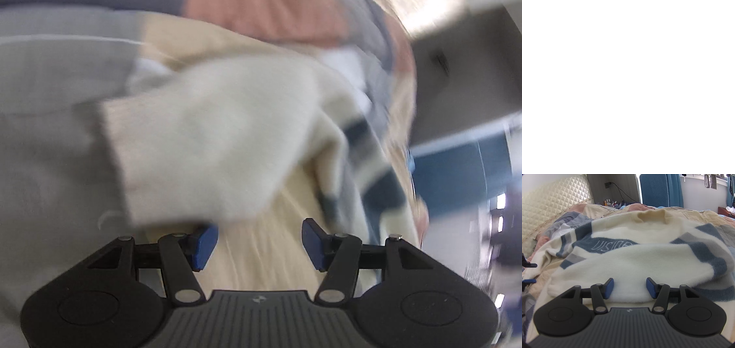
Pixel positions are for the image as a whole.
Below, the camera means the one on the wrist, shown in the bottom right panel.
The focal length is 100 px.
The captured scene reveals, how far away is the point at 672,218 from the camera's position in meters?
0.347

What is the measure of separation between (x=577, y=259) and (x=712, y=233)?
1.252 feet

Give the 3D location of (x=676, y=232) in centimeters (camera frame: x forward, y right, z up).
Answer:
(29.6, 15.3, 8.2)

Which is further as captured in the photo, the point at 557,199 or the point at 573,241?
the point at 557,199

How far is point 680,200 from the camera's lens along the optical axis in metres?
1.523

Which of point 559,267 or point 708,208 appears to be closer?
point 559,267

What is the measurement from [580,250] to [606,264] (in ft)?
0.462

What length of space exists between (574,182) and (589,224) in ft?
2.766

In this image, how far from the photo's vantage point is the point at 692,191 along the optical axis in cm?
133.6

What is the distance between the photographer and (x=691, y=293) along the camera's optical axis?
72 millimetres

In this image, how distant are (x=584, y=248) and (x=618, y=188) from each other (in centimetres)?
129.3

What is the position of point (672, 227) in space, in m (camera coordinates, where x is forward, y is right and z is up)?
(0.328, 0.155, 0.111)

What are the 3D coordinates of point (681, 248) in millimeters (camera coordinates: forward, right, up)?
(171, 98, 17)

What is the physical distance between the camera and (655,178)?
915mm

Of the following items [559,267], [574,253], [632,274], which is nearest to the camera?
[632,274]

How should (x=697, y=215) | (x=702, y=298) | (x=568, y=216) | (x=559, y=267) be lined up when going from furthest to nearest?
(x=568, y=216)
(x=697, y=215)
(x=559, y=267)
(x=702, y=298)

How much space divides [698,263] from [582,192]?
1207 mm

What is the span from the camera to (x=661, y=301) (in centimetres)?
6.5

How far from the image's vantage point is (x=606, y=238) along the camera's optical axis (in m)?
0.333

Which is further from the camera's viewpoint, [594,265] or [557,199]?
[557,199]

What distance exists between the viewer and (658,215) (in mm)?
371

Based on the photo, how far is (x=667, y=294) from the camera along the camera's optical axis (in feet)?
0.246

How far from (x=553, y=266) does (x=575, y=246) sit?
12.3 centimetres
